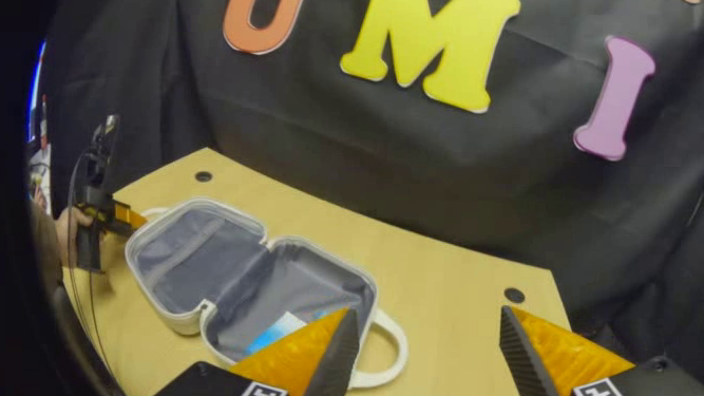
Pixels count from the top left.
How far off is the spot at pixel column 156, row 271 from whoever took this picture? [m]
Close to 0.488 m.
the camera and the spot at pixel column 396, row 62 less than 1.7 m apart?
Yes.
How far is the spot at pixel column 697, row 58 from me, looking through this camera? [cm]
47.2 cm, roughly.
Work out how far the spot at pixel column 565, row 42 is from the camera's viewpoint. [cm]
Approximately 59.9 cm.
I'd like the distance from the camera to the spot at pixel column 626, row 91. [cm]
Close to 58.1 cm.
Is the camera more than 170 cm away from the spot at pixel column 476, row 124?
No.
